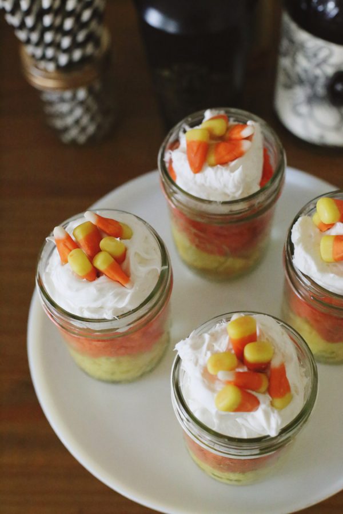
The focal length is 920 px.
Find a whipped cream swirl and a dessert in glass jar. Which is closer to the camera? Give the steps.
Whipped cream swirl: at (208, 389), depth ≈ 43.4 cm
Dessert in glass jar: at (222, 189), depth ≈ 49.9 cm
Compare the depths: 43.4 < 49.9
Closer to the camera: whipped cream swirl
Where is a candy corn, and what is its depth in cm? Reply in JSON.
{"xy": [246, 380], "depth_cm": 42.6}
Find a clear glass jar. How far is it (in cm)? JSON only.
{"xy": [242, 450], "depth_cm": 43.3}
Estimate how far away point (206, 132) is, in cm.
50.0
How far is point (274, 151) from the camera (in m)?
0.528
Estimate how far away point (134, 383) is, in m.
0.520
